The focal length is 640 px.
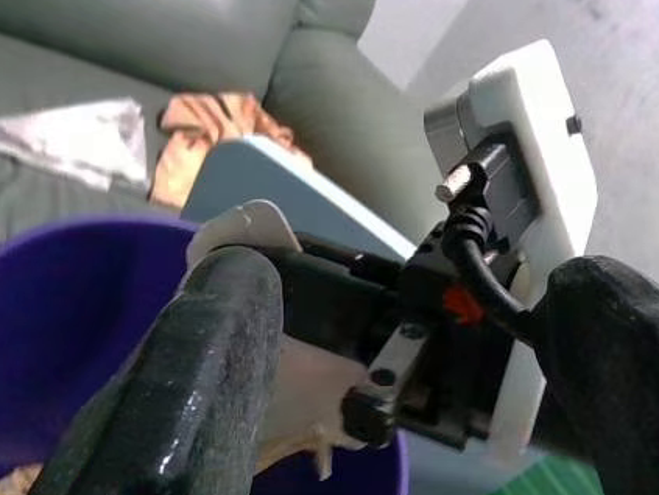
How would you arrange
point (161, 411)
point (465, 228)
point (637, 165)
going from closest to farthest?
point (161, 411), point (465, 228), point (637, 165)

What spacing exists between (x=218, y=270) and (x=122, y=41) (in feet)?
3.095

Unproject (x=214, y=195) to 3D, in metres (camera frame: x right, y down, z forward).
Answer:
(-0.099, -0.046, 0.556)

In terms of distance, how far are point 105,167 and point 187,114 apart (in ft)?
0.502

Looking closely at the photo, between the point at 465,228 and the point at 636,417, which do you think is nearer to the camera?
the point at 636,417

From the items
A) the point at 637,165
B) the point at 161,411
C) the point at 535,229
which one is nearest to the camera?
the point at 161,411

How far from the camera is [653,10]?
1.125 metres

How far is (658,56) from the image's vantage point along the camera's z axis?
3.608 ft

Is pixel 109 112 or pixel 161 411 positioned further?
pixel 109 112

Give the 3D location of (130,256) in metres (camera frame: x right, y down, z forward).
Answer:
(-0.141, 0.006, 0.460)

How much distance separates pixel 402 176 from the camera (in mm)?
878

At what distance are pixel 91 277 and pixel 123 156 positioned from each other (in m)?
0.391

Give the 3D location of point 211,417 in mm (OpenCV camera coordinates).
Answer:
(-12, 17, 64)

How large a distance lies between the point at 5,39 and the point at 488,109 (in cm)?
93.0

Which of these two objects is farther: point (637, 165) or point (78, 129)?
point (637, 165)

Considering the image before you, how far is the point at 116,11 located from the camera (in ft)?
3.020

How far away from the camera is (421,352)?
14.5 centimetres

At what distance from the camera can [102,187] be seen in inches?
30.38

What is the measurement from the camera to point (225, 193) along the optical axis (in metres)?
0.552

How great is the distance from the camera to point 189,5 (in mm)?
960

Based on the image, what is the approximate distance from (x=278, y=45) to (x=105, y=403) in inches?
42.53

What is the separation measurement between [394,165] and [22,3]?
561 millimetres

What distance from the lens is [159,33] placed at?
37.37 inches
